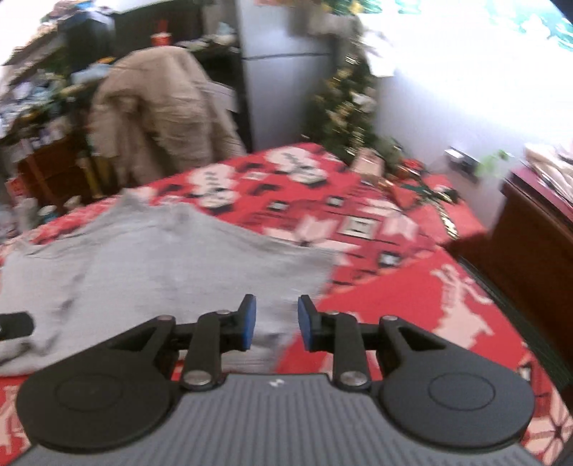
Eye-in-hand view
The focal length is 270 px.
[request] How far away from the viewer does the surface at <369, 50> sit? A rough figure will do.
[reply] around 91 centimeters
[request] Camera-wise, the surface at <339, 373> or the surface at <59, 135>, which is closer?
[reply] the surface at <339, 373>
[request] I want to know how far the surface at <369, 50> is from the surface at <59, 135>. A rough figure will do.
[reply] around 181 centimeters
[request] Any idea how far the surface at <106, 61> is from the surface at <264, 118>? A rough figure will do.
[reply] around 99 centimeters
[request] What margin of depth does the surface at <106, 61> have over the surface at <458, 110>? A rough figure will do.
[reply] around 25 centimeters
[request] Report the depth value at the surface at <264, 118>. A rough figure will do.
[reply] around 140 centimeters
[request] Let me know the depth of the surface at <89, 163>. A rough figure will do.
[reply] around 122 centimeters
[request] What's the length of the vector from the surface at <458, 110> to the surface at <89, 163>? A rough figure will do.
[reply] around 182 centimeters
